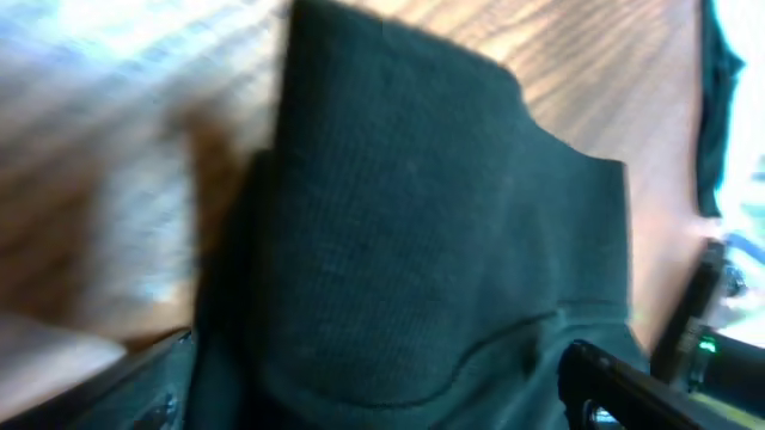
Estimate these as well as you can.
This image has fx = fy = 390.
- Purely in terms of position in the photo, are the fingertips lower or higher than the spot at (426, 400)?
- higher
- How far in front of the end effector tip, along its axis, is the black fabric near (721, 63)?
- 0.270m
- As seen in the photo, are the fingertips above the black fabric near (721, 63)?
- no
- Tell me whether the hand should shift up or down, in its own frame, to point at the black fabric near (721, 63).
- up
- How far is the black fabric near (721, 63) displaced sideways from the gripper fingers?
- right 0.278m
